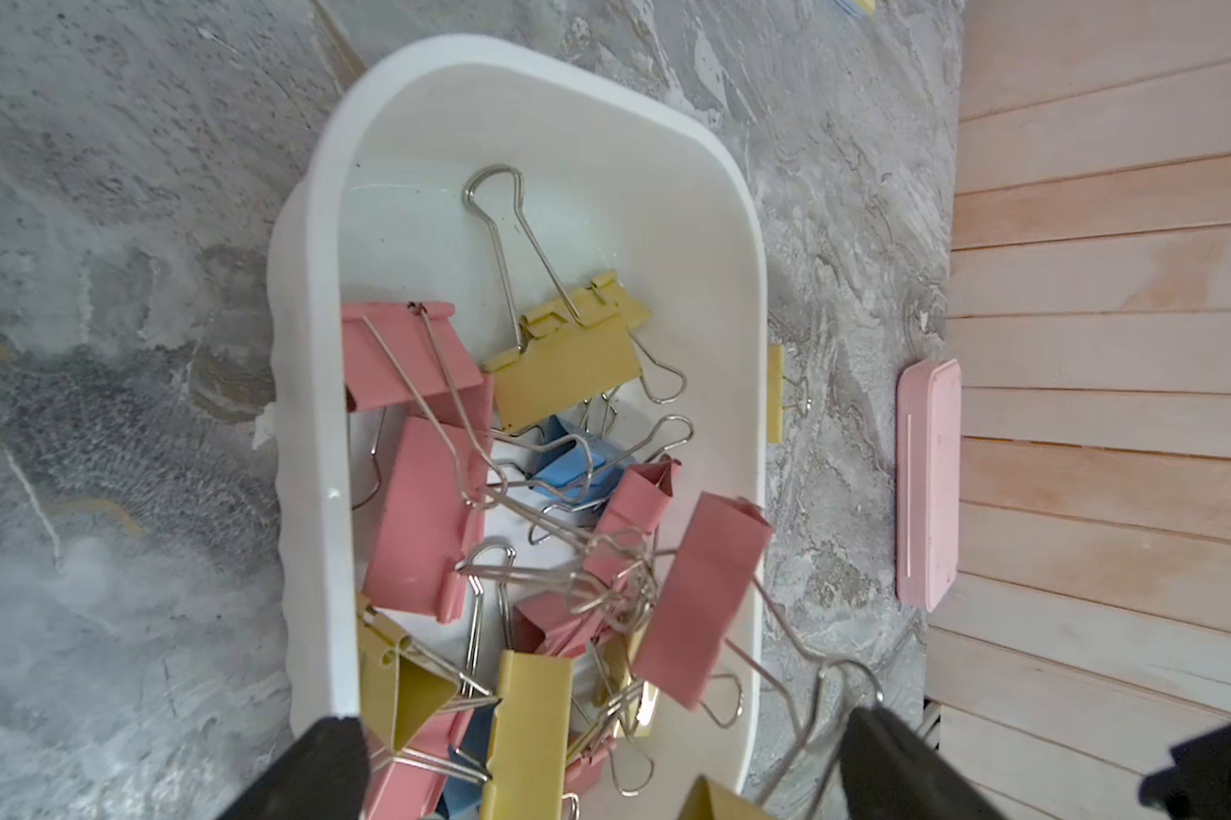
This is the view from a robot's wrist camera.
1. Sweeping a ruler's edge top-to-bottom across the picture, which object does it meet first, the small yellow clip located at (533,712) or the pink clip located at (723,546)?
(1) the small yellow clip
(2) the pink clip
2
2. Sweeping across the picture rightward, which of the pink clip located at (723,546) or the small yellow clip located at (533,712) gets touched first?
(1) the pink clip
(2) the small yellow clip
2
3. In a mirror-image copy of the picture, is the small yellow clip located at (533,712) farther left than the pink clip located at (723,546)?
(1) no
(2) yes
1
